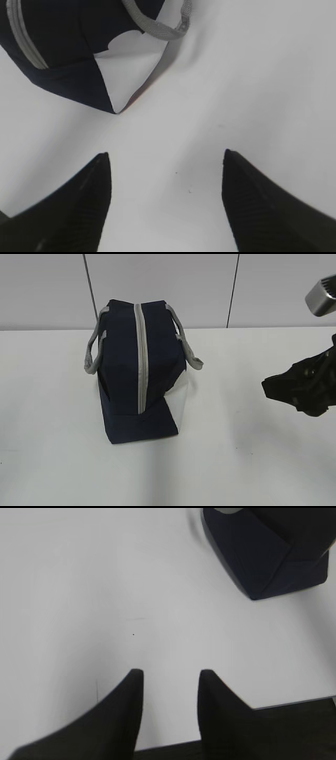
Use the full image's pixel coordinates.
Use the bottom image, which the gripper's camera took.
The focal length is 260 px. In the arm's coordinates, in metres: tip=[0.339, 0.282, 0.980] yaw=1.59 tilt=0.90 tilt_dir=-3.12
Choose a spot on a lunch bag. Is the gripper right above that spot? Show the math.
Lunch bag: pixel (268, 555)
Spot straight below the gripper: (169, 746)
Gap right in the image: about 0.134 m
Gap up in the image: about 0.231 m
Image right, in the arm's axes = (cos(yaw), sin(yaw)) = (cos(1.59), sin(1.59)) = (-0.019, 1.000)
Image up, in the arm's axes = (-sin(yaw), cos(yaw)) = (-1.000, -0.019)
Move = gap right * image right + gap up * image up = 0.134 * (-0.019, 1.000) + 0.231 * (-1.000, -0.019) = (-0.234, 0.130) m
Goal = tip + move = (0.339, 0.282) + (-0.234, 0.130) = (0.105, 0.412) m
Distance to move = sqrt((-0.234)^2 + 0.130^2) = 0.268 m
Lined up (within 0.02 m)? 0.268 >= 0.02, so no
